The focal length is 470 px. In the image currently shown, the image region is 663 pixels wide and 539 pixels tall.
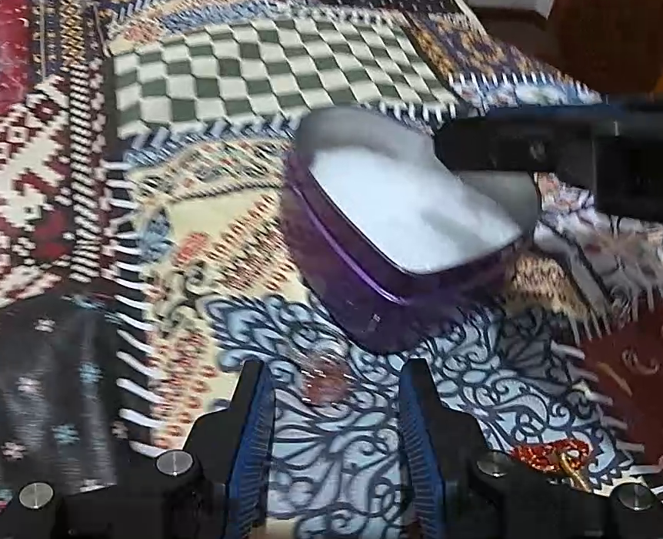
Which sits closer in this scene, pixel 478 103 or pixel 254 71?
pixel 254 71

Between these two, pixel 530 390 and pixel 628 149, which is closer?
pixel 628 149

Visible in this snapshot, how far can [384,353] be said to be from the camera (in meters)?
0.15

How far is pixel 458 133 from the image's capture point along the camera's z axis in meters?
0.14

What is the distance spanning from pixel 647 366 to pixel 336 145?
15.7 cm

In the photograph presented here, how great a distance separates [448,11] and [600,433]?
2.108 ft

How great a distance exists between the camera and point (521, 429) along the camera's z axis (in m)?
0.13

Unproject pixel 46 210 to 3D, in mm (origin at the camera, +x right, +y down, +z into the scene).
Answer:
(-135, -27, 193)

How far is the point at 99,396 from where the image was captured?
13.3 centimetres

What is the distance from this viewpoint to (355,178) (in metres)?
0.18

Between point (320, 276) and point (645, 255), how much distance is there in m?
0.17

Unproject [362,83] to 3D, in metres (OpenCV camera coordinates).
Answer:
(0.018, -0.110, 0.264)

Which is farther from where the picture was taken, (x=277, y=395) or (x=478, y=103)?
(x=478, y=103)

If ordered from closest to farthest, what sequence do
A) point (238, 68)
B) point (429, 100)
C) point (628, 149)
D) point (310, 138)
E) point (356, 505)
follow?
point (628, 149), point (356, 505), point (310, 138), point (238, 68), point (429, 100)

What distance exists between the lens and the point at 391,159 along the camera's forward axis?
0.20 metres

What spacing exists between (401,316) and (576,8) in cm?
220.1

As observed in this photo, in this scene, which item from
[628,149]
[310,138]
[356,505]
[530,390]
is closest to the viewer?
[628,149]

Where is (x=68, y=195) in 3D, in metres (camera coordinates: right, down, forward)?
(-0.126, -0.034, 0.198)

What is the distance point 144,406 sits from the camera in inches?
5.13

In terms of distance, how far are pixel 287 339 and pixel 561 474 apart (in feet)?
0.30

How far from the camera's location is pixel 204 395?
5.08 inches

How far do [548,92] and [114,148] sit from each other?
29.7 centimetres

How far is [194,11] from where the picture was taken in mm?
398
